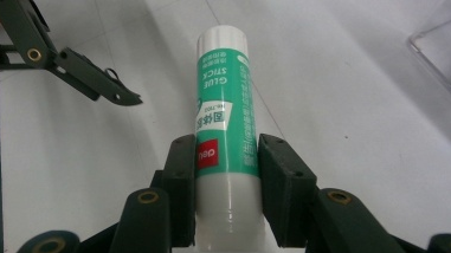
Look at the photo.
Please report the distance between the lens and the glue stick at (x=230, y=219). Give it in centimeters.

8 centimeters

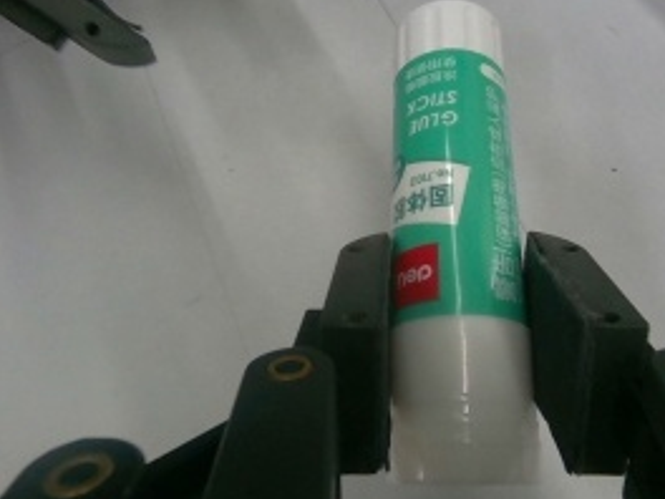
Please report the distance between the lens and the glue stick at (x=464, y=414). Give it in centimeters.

8 centimeters

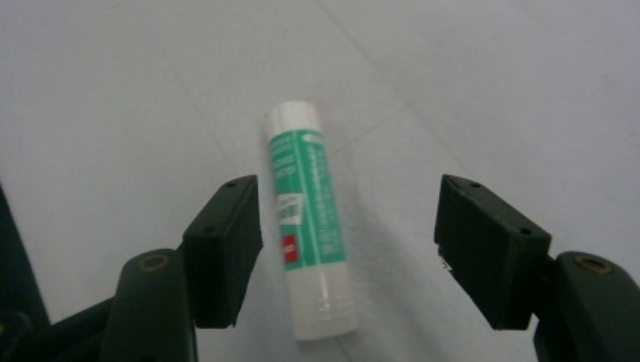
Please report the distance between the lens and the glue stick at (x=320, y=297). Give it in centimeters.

12 centimeters

